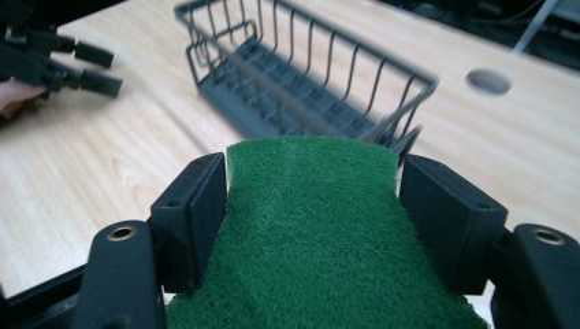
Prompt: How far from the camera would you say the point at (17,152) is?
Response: About 0.317 m

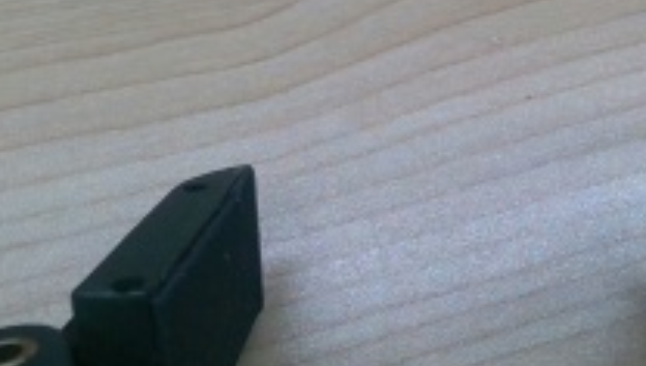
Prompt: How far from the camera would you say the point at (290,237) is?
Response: About 0.120 m

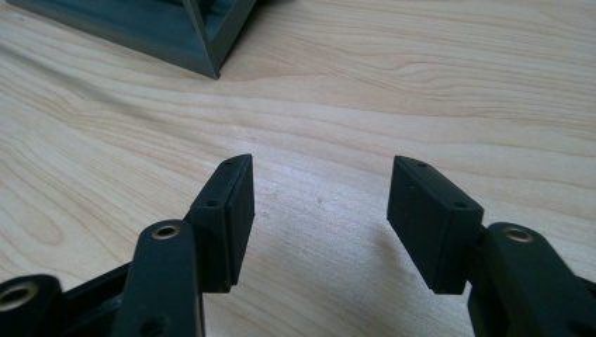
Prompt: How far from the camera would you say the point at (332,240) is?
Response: About 0.119 m

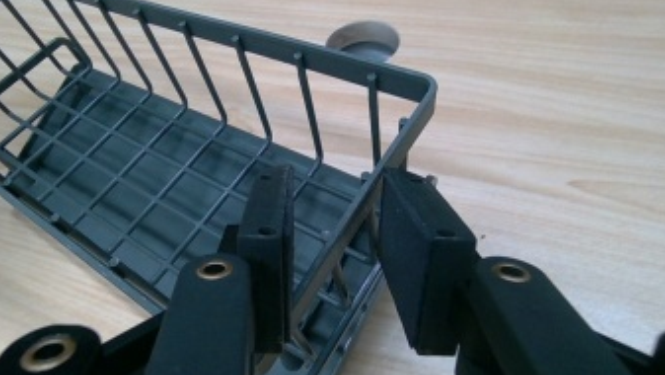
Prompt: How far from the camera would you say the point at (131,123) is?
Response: About 0.248 m

